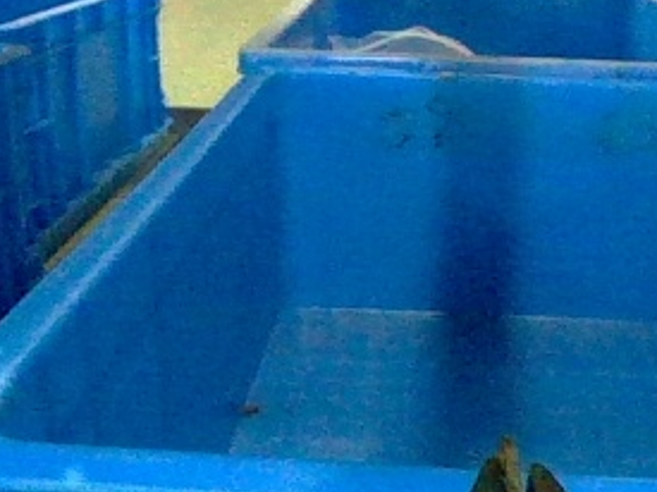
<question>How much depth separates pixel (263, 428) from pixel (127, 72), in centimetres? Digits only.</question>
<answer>43.7</answer>
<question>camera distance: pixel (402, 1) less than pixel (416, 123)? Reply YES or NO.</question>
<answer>NO</answer>
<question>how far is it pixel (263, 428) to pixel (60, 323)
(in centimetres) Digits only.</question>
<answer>25.7</answer>
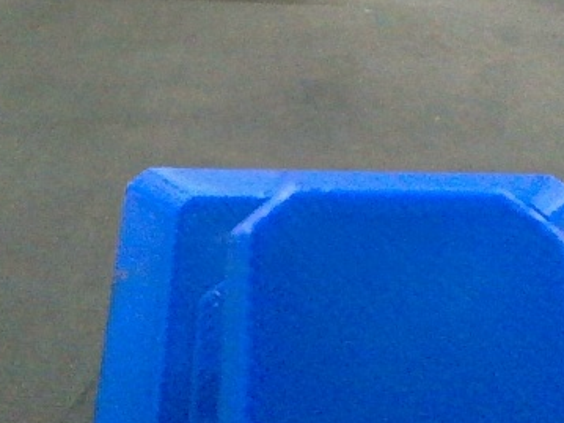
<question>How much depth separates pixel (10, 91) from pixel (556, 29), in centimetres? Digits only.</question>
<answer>30.1</answer>
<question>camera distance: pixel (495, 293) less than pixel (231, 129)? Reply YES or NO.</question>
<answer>YES</answer>
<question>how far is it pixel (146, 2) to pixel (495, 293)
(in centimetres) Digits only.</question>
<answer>104.2</answer>
